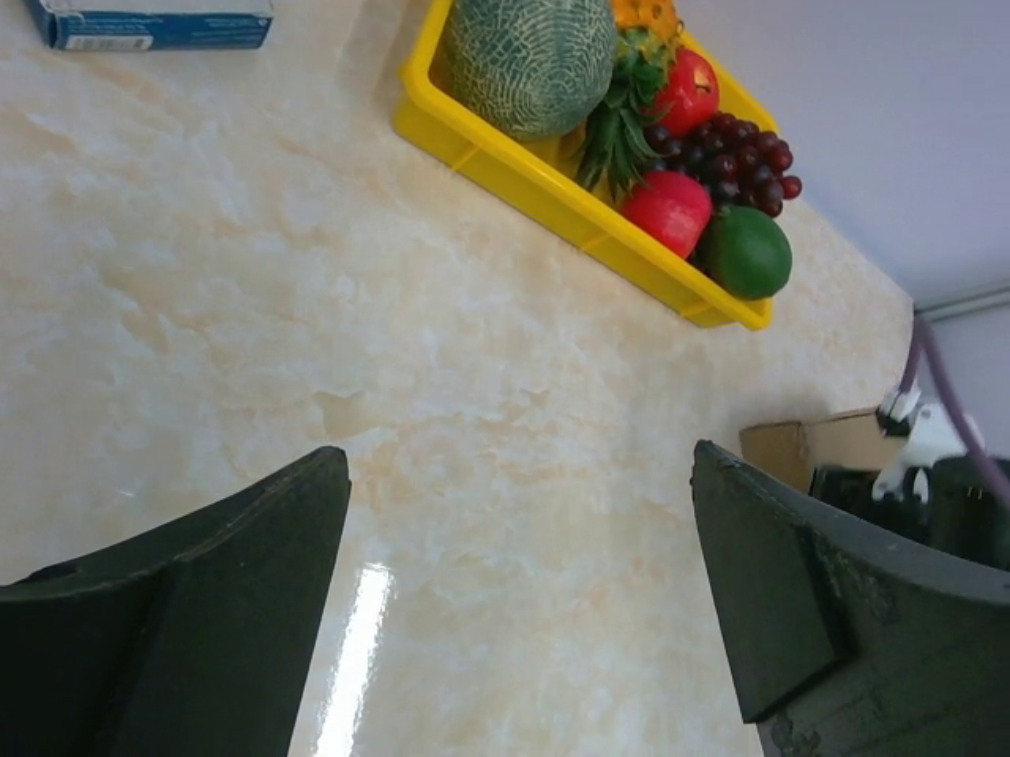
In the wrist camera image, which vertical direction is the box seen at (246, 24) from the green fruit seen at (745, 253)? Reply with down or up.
up
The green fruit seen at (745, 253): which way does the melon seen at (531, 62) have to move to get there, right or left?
right
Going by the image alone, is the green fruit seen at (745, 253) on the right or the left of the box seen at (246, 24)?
right
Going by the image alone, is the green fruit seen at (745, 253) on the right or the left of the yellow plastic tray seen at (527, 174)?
right
